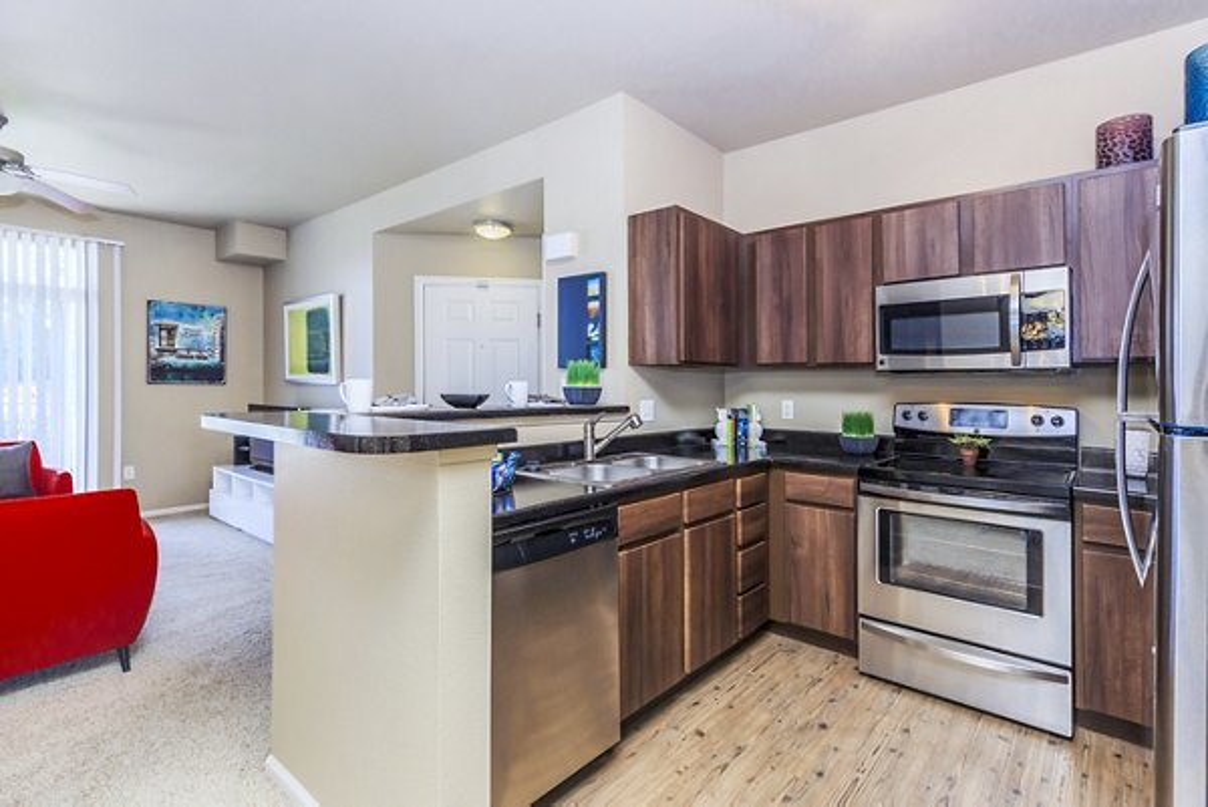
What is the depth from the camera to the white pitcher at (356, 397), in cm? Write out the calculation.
Edge pixels: (356, 378), (356, 413)
Actual size across the line of sight ≈ 12.9 cm
Apparent size = 413 - 378 = 35 px
Focal length ≈ 590 px
Depth = focal length × actual size / apparent size = 590 × 12.9 / 35 = 217.5 cm
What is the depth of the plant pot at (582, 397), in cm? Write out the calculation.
Edge pixels: (562, 393), (602, 394)
Actual size across the line of sight ≈ 19.5 cm
Apparent size = √((602 - 562)² + (394 - 393)²) = 40 px
Depth = focal length × actual size / apparent size = 590 × 19.5 / 40 = 287.6 cm
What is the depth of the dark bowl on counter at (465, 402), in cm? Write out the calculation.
Edge pixels: (440, 397), (489, 398)
Actual size across the line of sight ≈ 21.9 cm
Apparent size = √((489 - 440)² + (398 - 397)²) = 49 px
Depth = focal length × actual size / apparent size = 590 × 21.9 / 49 = 263.7 cm
